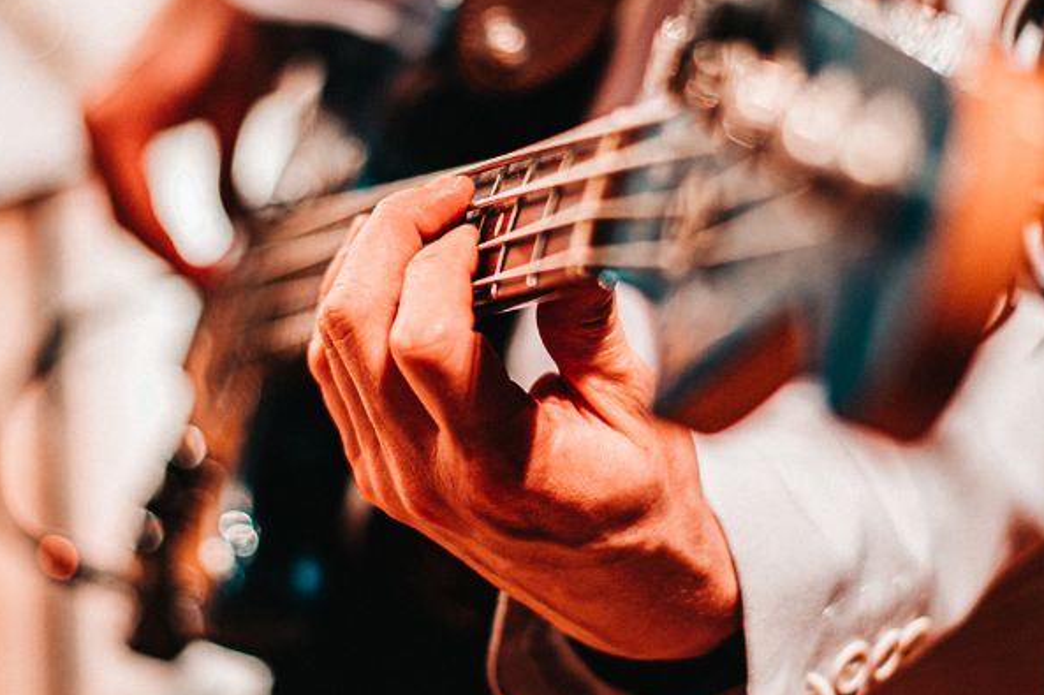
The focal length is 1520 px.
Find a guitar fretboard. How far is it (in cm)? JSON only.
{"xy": [509, 215], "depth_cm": 86.1}
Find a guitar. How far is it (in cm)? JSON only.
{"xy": [701, 212], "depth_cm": 77.3}
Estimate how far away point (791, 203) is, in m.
0.733
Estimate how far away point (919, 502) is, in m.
0.997
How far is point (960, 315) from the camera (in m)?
0.675
